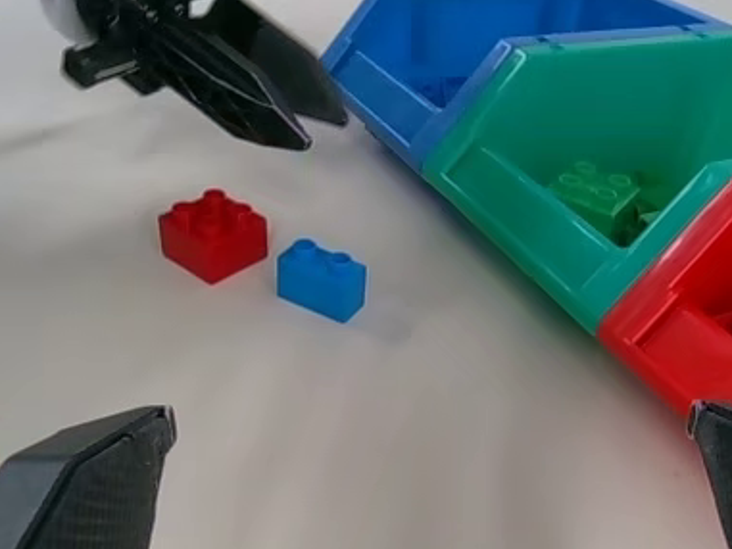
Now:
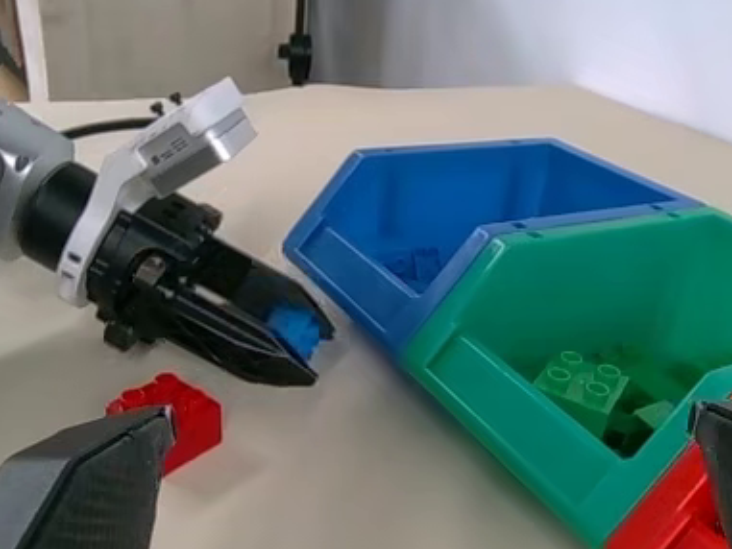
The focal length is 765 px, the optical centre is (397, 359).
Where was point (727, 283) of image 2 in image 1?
out of view
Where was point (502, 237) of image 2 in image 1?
[524, 48]
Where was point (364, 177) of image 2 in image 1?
out of view
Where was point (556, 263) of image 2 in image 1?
[577, 77]
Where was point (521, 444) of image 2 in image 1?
[530, 240]
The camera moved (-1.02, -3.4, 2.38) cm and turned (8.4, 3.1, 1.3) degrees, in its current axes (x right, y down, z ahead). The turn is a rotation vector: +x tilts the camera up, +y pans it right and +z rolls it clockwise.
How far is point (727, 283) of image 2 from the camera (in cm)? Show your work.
Match in image 1: out of view, so can't triangulate
Depth ≈ 36.9 cm
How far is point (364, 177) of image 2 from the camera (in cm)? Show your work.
Match in image 1: out of view, so can't triangulate
Depth ≈ 39.9 cm
